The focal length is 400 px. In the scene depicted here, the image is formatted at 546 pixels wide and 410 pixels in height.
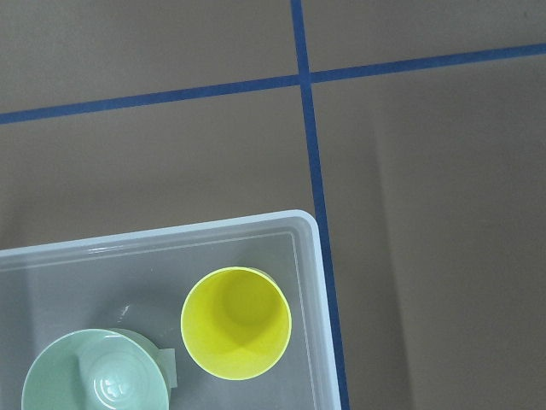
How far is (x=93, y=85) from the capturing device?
366 mm

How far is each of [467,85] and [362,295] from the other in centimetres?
21.0

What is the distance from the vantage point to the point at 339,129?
0.357m

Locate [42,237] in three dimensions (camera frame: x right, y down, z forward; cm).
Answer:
(-21.2, 2.7, 36.3)

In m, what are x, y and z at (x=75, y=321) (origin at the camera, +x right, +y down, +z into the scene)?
(-0.179, 0.103, 0.358)

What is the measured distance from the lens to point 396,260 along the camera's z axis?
1.154ft

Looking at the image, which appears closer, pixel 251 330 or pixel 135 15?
pixel 251 330

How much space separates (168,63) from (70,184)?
0.142 m

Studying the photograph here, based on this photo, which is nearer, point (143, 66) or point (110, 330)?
point (110, 330)

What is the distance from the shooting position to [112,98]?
365 mm

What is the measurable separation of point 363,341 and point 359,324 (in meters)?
0.015

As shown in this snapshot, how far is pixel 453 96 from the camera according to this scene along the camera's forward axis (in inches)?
13.97

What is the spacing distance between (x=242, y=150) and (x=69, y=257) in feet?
0.605

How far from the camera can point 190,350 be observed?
10.72 inches

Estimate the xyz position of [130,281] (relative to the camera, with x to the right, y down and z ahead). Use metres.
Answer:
(-0.128, 0.067, 0.358)

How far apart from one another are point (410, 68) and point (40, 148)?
34.6 cm

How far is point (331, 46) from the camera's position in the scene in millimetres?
360

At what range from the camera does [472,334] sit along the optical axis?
347 mm

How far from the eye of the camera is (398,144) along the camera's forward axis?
35.5 cm

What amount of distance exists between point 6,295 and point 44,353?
3.35 inches
